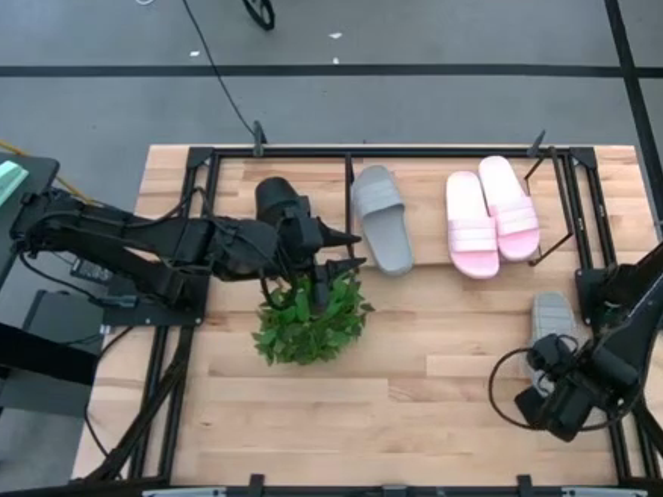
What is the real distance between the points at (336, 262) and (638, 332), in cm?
42.3
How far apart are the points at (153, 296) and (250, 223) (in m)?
0.402
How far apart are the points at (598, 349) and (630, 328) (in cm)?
5.1
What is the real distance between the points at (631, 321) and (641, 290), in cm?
26.5
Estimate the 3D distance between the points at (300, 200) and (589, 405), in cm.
51.0
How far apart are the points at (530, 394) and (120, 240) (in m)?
0.660
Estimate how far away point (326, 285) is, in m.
0.675
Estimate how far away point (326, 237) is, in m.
0.742
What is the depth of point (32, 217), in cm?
68.8
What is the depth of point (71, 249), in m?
0.739
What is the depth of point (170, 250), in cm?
64.2
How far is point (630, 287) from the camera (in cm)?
88.2
